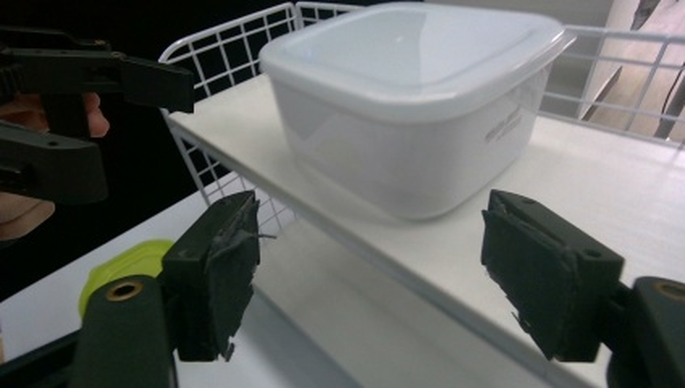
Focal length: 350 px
The distance between the lens and the spot at (427, 262) is 14 cm.
From the viewpoint of this photo, the spot at (556, 259) is 7 cm away.
Seen from the camera, the spot at (385, 298) lies at a depth of 35 cm.
Seen from the camera, the spot at (438, 128) lies at a depth of 13 cm.
In this photo, of the spot at (617, 33) and the spot at (556, 246), the more distant one is the spot at (617, 33).
From the viewpoint of this photo, the spot at (490, 293) is 13 cm away.
The 3D distance between the spot at (490, 293) and the spot at (385, 298) comes to 23 cm.
